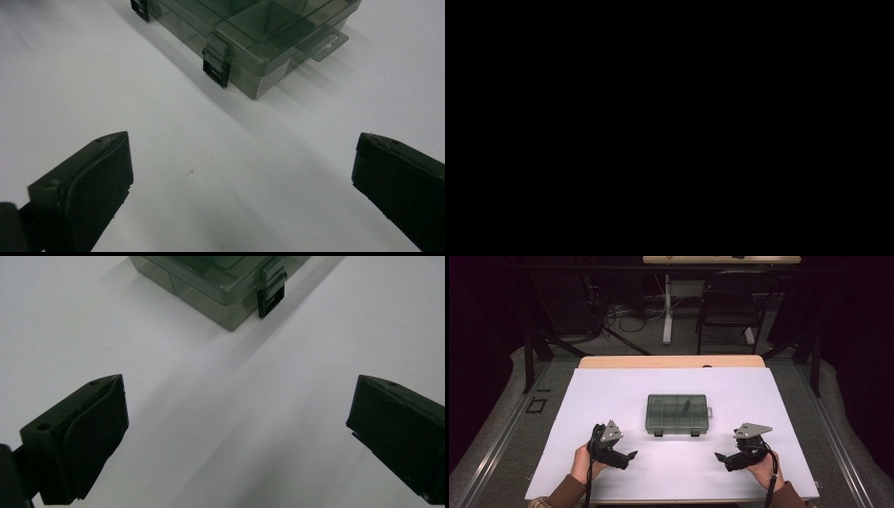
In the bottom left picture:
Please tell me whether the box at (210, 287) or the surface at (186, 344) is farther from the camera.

the surface at (186, 344)

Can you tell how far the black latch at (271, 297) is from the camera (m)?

around 0.168 meters

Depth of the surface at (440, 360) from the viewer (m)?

around 0.151 meters

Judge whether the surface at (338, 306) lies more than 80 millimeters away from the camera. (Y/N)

Y

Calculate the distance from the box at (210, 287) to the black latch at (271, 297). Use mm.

around 51 millimeters

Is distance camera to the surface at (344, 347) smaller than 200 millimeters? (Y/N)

Y

